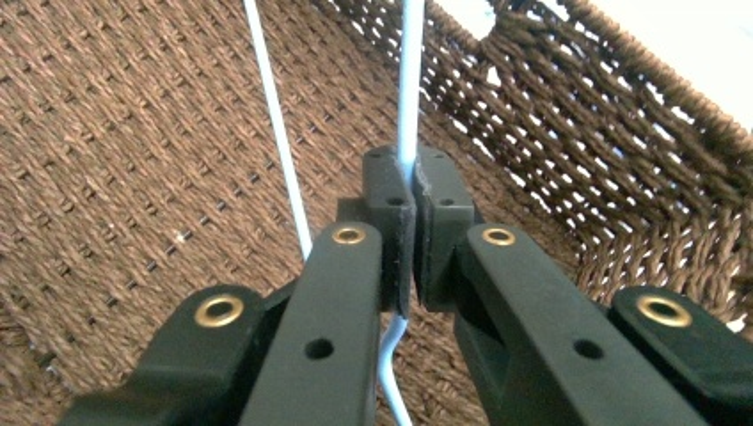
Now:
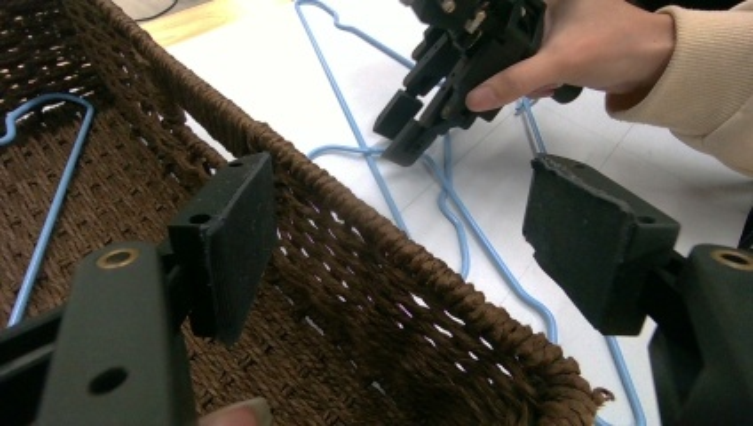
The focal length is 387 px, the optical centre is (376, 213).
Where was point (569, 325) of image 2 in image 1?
hidden
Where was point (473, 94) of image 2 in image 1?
out of view
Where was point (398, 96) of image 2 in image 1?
out of view
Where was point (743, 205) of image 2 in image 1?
out of view
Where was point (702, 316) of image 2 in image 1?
on the gripper
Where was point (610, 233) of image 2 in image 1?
on the gripper
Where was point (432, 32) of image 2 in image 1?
out of view
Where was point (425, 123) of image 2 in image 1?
out of view
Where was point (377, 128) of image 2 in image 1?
out of view
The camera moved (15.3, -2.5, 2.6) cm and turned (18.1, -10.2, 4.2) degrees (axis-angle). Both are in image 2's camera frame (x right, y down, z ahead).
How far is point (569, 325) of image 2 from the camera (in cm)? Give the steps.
In image 1: hidden, so can't triangulate
Depth by eye ≈ 23.8 cm
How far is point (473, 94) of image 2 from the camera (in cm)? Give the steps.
In image 1: out of view, so can't triangulate
Depth by eye ≈ 23.6 cm
